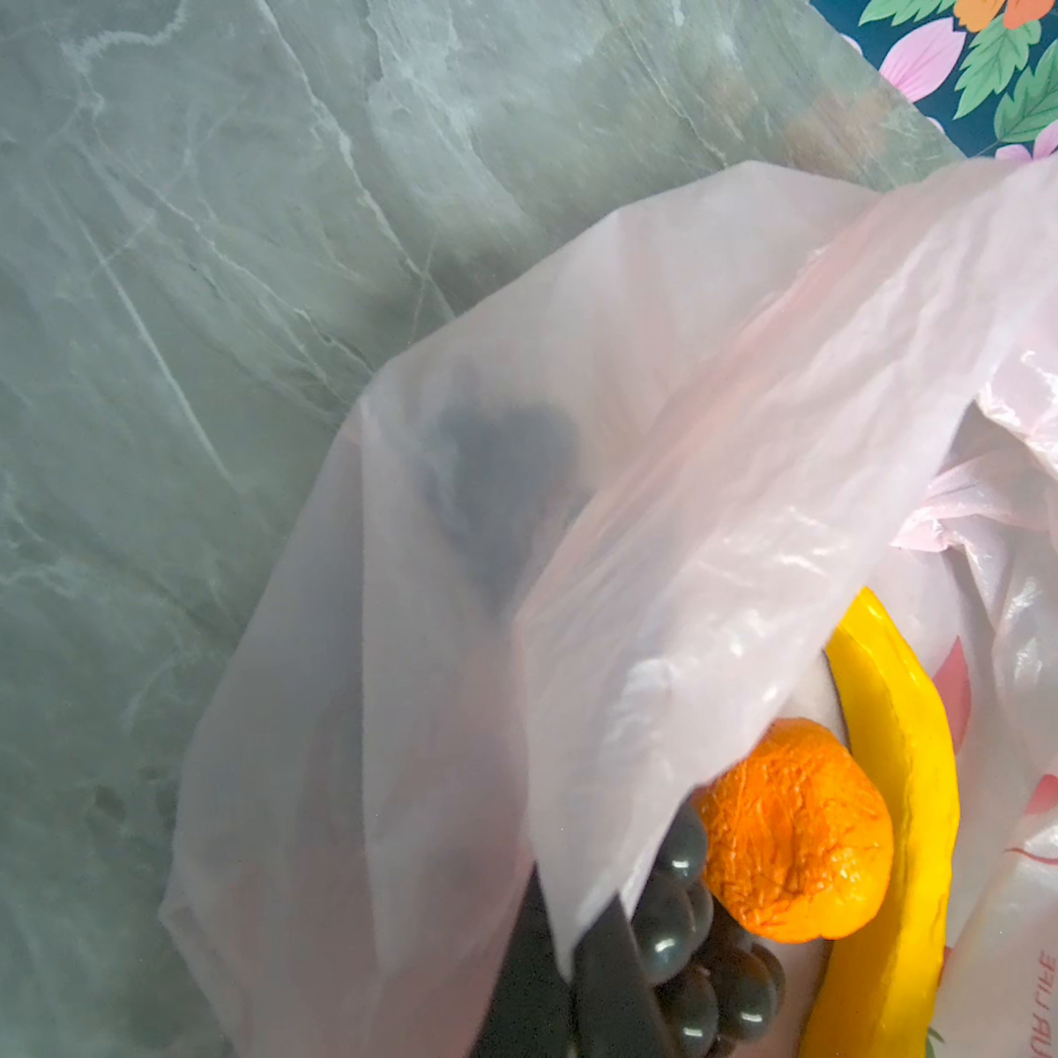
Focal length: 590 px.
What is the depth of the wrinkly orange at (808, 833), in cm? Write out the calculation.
Real size ≈ 5.2 cm
Endpoints: (727, 911), (868, 777)
Size in pixels = sqrt((868 - 727)^2 + (911 - 777)^2) = 195 px
Distance from the camera = focal length * real size / size in pixels = 590 * 5.2 / 195 = 15.7 cm
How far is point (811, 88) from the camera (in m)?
0.31
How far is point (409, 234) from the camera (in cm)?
17.9
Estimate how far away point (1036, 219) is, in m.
0.10
